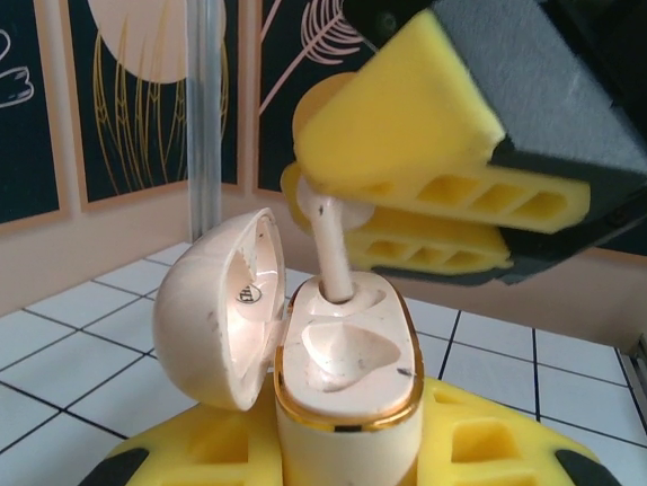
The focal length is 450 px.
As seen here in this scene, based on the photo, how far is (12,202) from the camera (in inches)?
20.73

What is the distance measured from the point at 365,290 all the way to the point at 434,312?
566 mm

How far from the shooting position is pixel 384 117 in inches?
3.37

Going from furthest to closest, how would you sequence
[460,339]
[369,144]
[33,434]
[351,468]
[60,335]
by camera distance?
[460,339] → [60,335] → [33,434] → [369,144] → [351,468]

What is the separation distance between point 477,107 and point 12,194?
1.945 feet

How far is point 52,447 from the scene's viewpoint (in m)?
0.363

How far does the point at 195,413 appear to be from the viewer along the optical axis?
2.90 inches

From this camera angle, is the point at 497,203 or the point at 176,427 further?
the point at 497,203

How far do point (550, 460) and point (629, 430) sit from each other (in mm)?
476

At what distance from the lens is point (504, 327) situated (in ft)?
1.973

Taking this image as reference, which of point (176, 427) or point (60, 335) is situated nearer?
point (176, 427)

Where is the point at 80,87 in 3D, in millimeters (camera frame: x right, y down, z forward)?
(-312, -200, 575)

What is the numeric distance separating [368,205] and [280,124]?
2.232ft

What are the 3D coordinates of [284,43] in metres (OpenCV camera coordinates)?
(-0.061, -0.317, 0.704)

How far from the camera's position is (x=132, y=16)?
24.61 inches

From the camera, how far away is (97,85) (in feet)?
1.958

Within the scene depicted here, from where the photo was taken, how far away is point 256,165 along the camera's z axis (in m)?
0.787
